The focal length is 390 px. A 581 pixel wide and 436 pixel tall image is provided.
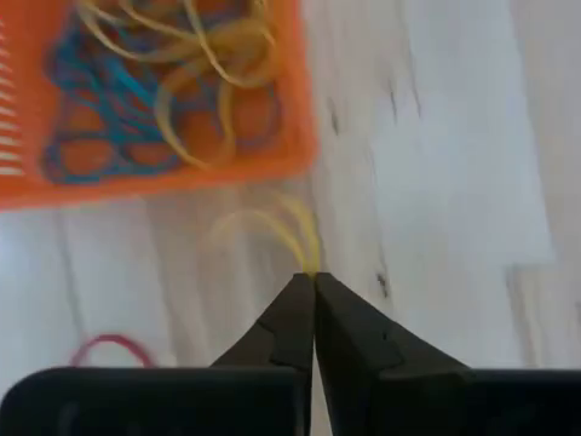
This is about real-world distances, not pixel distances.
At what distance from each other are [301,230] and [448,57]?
97 millimetres

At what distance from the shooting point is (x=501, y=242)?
170 millimetres

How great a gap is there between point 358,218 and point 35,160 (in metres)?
0.155

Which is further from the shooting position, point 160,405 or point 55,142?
point 55,142

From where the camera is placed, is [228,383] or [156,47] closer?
[228,383]

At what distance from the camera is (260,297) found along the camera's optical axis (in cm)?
18.0

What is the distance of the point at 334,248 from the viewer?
17.6 cm

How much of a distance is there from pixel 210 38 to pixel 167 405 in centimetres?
16.9

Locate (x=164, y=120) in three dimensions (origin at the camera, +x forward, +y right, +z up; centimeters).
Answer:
(17.6, -5.8, 4.4)

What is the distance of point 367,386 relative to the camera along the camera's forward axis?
0.062m

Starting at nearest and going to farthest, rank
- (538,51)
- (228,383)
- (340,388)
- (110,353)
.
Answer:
(228,383) < (340,388) < (538,51) < (110,353)

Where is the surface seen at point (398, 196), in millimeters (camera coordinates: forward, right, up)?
(173, 47, 9)

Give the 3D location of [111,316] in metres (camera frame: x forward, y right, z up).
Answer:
(0.186, -0.087, -0.048)

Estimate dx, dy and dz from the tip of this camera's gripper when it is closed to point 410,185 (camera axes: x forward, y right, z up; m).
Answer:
(0.063, 0.046, 0.033)

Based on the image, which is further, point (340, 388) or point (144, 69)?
point (144, 69)

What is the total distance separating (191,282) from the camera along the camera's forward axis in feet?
0.598

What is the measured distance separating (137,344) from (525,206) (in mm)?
187

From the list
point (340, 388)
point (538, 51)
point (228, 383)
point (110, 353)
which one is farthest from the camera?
point (110, 353)

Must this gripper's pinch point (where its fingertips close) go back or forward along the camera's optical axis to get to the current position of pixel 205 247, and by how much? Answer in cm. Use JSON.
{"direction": "forward", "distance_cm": 7.2}

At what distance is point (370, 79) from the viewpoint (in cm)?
17.2

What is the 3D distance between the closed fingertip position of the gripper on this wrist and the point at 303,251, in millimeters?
68

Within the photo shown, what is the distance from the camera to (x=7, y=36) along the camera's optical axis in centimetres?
17.7

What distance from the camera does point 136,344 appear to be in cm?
18.6

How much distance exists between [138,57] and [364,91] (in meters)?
0.102

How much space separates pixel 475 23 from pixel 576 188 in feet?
0.266

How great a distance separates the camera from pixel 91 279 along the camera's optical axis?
0.611ft

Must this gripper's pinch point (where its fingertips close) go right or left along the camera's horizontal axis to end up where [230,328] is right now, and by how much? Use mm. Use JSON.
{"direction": "left", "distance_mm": 34}
